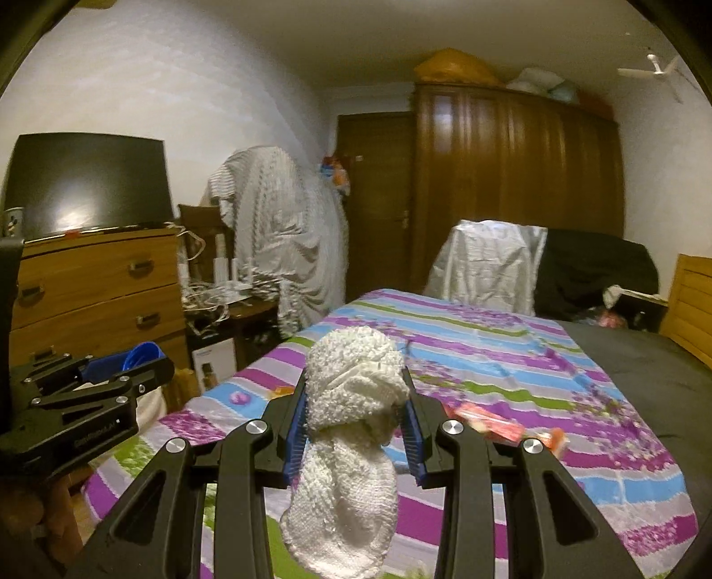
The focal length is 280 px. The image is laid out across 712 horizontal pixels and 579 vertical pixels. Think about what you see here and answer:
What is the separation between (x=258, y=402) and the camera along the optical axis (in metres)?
0.44

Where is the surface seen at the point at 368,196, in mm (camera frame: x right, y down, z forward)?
(127, -960, 2748)

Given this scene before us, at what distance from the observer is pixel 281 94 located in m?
1.86

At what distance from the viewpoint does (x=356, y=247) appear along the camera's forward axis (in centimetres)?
285.3

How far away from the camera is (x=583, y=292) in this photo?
51.17 inches

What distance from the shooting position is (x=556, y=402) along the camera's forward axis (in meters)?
0.47

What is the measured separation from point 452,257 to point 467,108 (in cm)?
138.1

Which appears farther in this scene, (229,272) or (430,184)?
(430,184)

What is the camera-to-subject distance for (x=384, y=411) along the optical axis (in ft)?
0.30

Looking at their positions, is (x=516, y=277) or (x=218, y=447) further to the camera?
(x=516, y=277)

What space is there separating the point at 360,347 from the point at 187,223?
58.86 inches

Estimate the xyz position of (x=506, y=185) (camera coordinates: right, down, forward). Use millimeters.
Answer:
(1177, -832, 1835)

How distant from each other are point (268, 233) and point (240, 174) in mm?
440

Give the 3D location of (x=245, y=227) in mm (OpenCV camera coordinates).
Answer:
(-634, -367, 1486)

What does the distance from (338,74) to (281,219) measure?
1977 mm

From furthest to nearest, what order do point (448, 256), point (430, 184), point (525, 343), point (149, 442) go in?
1. point (430, 184)
2. point (448, 256)
3. point (525, 343)
4. point (149, 442)

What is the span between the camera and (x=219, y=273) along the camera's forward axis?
143.3 cm

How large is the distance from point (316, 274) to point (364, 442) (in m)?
1.76

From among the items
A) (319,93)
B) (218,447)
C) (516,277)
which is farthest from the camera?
(319,93)

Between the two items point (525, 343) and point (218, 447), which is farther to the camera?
point (525, 343)

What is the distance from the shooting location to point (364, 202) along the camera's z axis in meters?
2.77

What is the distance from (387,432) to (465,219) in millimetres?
2168

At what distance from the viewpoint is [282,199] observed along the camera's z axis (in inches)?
60.06
